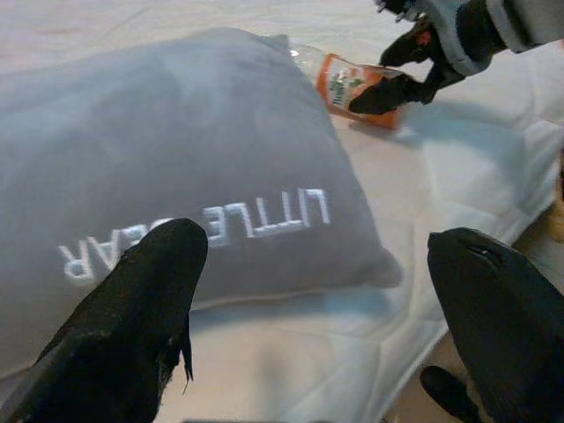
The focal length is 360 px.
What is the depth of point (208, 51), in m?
0.247
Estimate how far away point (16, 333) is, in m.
0.193
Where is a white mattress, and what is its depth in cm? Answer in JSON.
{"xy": [469, 160], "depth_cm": 36.1}
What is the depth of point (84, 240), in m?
0.192
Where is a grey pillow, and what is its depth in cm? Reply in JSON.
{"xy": [204, 128], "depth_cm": 21.8}
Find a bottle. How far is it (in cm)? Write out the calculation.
Pixel: (339, 79)
Edge pixels: (336, 113), (350, 62)
Apparent span = √((350 - 336)² + (113 - 62)²) = 53 px
True span ≈ 5.2 cm
Depth = focal length × true span / apparent span = 360 × 5.2 / 53 = 35.3 cm
